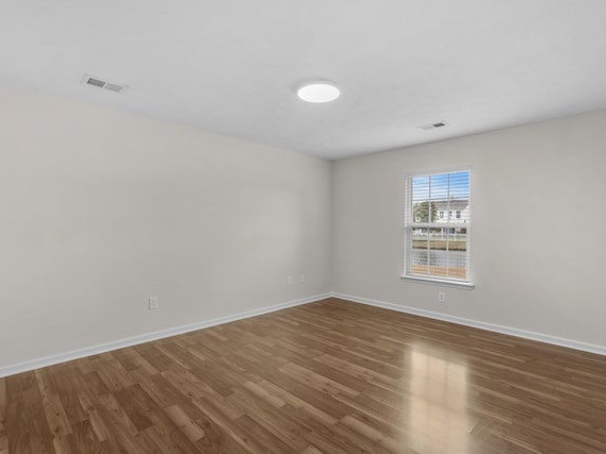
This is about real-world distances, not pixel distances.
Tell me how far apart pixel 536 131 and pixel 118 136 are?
182 inches

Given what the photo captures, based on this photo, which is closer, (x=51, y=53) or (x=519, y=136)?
(x=51, y=53)

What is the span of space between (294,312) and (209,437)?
9.61ft

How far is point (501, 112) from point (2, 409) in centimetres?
500

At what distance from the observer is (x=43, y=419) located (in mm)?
2131

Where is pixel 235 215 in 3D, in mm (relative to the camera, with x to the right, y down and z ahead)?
(-933, -162, 4427)

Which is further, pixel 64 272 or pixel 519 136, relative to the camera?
pixel 519 136

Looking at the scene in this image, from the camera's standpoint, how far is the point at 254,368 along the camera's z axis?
2937mm

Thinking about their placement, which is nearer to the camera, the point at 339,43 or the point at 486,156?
the point at 339,43

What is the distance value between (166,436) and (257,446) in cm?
58

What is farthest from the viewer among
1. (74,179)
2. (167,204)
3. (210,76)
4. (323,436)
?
(167,204)

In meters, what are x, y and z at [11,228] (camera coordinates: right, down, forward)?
(-2.55, 0.01, 2.75)

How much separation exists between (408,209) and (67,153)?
4.32 metres

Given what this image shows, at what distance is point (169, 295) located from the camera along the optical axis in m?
3.77

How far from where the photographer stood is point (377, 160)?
17.2 feet

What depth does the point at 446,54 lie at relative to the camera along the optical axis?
2.28 m

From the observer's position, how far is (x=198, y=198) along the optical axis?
13.2 feet

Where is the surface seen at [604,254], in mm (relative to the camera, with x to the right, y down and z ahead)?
(3063, 282, 3352)

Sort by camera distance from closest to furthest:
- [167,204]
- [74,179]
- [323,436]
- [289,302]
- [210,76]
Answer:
[323,436] → [210,76] → [74,179] → [167,204] → [289,302]

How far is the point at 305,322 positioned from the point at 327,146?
2580 mm

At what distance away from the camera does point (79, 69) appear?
8.05ft

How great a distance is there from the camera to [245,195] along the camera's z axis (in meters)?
4.54

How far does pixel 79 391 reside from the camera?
2.48 meters
